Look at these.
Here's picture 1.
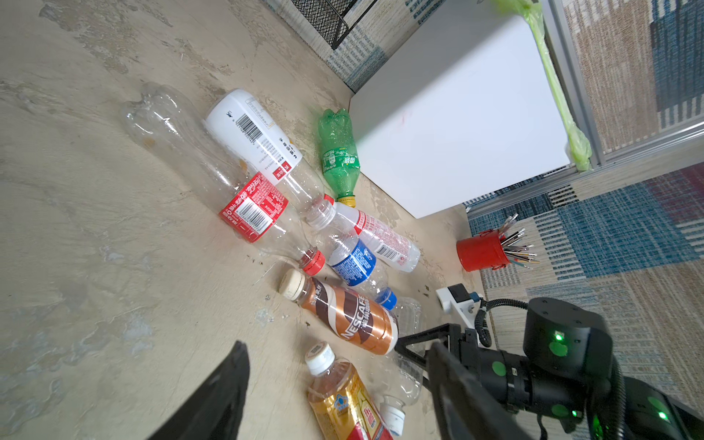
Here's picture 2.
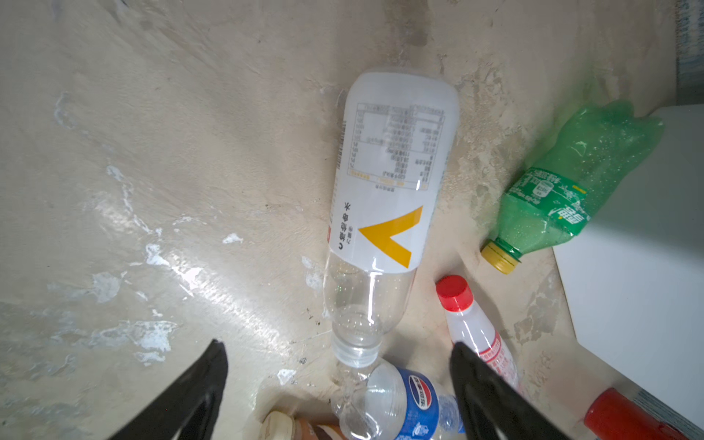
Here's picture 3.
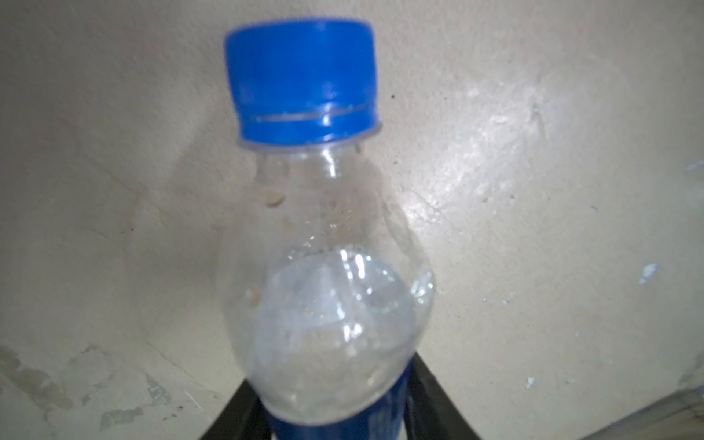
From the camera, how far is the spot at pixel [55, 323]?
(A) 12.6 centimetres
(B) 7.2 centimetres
(A) 12.6 centimetres
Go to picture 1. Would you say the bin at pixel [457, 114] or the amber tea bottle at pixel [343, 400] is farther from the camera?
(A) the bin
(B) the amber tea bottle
(A) the bin
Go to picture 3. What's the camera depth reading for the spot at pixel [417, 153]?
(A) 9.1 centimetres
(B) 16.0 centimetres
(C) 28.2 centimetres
(A) 9.1 centimetres
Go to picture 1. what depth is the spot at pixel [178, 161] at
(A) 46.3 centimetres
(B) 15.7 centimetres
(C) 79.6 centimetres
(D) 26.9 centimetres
(D) 26.9 centimetres
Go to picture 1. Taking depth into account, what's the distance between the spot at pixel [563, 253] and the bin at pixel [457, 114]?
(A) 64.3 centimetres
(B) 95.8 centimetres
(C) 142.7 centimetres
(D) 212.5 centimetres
(A) 64.3 centimetres
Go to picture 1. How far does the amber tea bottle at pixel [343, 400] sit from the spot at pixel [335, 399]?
0.8 centimetres
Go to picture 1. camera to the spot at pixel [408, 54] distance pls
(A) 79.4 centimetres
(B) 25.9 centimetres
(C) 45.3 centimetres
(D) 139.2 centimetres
(C) 45.3 centimetres
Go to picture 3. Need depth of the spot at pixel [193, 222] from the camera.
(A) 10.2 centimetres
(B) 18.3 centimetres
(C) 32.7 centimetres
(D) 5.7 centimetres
(A) 10.2 centimetres
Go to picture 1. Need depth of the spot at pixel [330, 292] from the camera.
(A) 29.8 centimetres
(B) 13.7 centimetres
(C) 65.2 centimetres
(A) 29.8 centimetres
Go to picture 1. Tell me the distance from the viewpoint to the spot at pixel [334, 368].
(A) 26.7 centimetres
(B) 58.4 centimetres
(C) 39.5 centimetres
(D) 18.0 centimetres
(A) 26.7 centimetres
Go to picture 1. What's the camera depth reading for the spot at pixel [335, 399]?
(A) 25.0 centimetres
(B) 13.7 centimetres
(A) 25.0 centimetres
